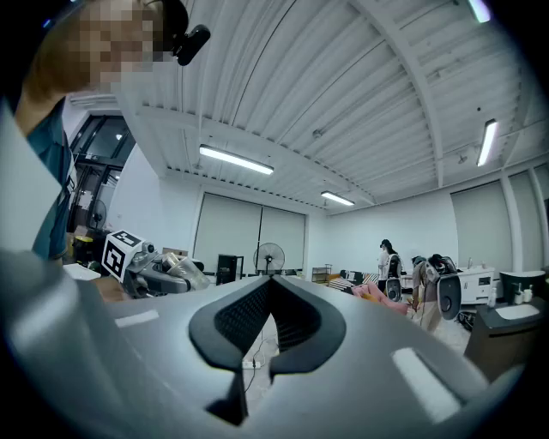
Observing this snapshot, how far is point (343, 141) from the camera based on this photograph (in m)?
1.696

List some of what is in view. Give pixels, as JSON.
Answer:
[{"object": "container", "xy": [184, 273]}]

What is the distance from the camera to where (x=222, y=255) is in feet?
9.202

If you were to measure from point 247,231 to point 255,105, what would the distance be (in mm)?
3221

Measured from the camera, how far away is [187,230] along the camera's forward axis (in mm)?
3018

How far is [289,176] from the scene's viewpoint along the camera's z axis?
2973mm

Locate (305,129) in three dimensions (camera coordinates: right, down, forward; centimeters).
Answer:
(45.5, -123.2, 161.6)

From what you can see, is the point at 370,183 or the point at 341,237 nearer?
the point at 370,183

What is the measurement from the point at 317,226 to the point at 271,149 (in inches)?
148.83

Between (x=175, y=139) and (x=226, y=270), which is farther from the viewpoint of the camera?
(x=226, y=270)

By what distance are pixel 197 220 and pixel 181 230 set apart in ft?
1.631

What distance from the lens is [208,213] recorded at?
136.23 inches

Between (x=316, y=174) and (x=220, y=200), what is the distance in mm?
2757

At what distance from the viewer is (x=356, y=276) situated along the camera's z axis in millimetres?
3575

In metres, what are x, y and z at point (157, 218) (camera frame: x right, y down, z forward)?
(-3.000, 0.070, 2.678)

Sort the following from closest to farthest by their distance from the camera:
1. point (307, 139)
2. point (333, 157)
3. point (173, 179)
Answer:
point (307, 139) < point (333, 157) < point (173, 179)

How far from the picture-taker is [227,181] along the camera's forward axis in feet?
11.367

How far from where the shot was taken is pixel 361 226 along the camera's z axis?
3.905 meters
